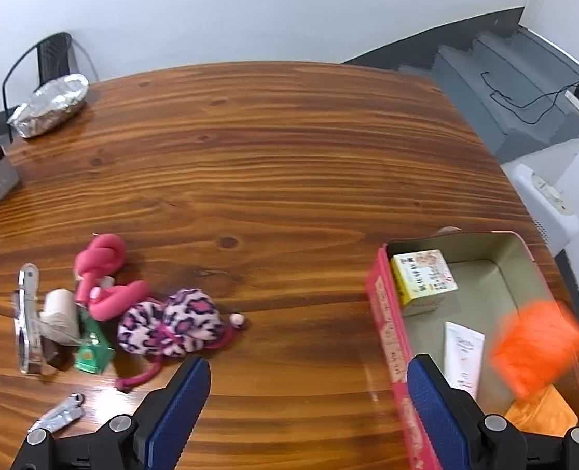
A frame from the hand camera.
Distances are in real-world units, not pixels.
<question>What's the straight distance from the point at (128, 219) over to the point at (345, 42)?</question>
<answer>The distance is about 1725 mm.</answer>
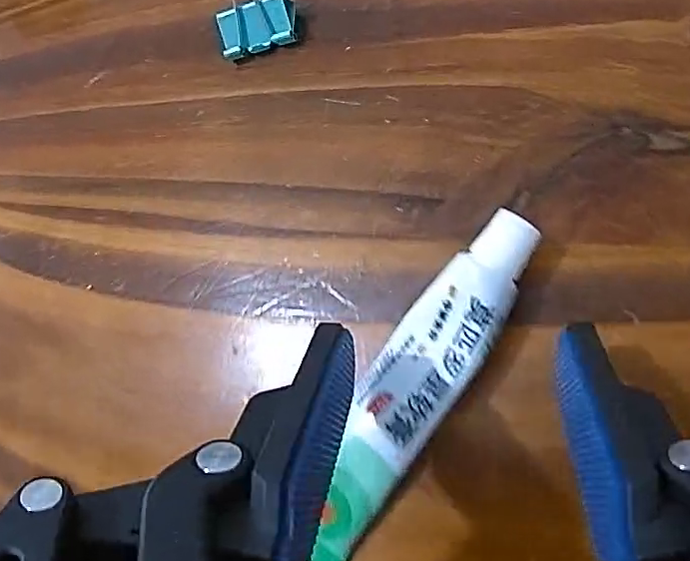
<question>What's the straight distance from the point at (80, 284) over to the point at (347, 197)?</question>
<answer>The distance is about 99 mm.</answer>
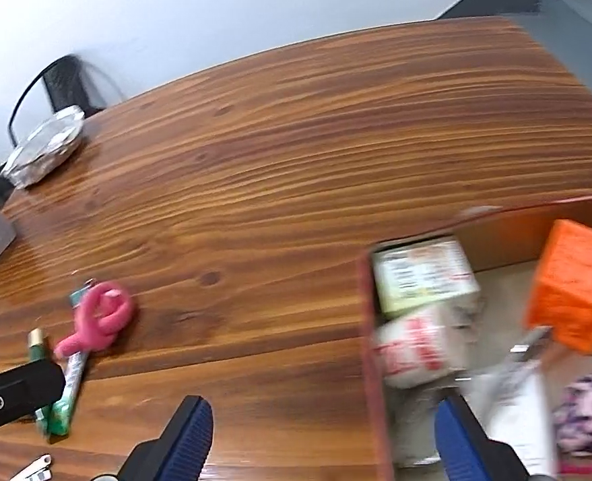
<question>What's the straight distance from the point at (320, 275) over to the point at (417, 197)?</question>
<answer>The distance is about 110 mm.</answer>
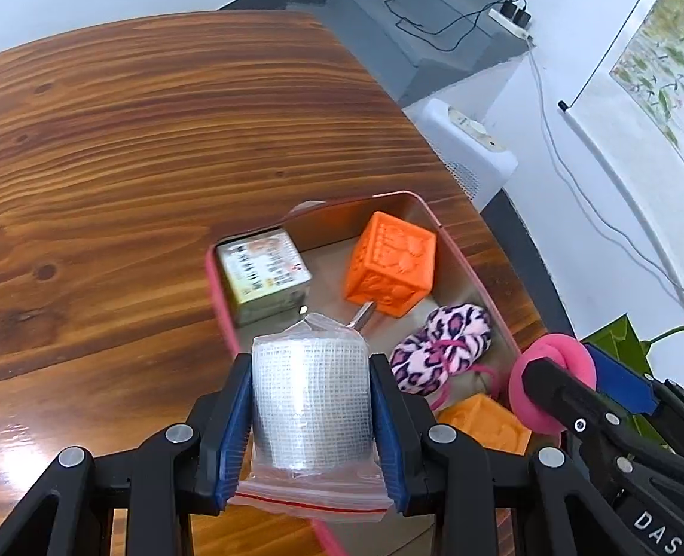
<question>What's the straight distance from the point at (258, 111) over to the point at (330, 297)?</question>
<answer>The distance is about 243 mm.</answer>
